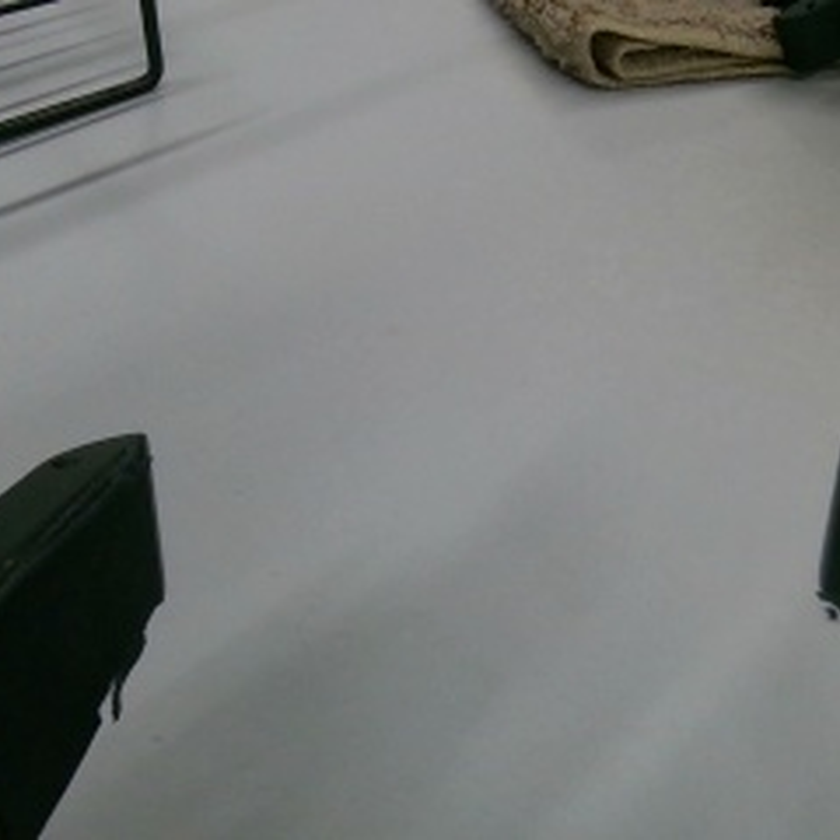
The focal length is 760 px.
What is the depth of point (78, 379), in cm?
16.2
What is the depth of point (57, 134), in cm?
20.7
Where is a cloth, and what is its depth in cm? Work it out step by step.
Location: (617, 43)
Edge pixels: (537, 43), (778, 43)
Span in pixels = 778 - 537 = 241 px
Actual span ≈ 8.2 cm
Depth = focal length × actual span / span in pixels = 760 × 8.2 / 241 = 25.9 cm
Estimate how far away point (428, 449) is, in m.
0.16
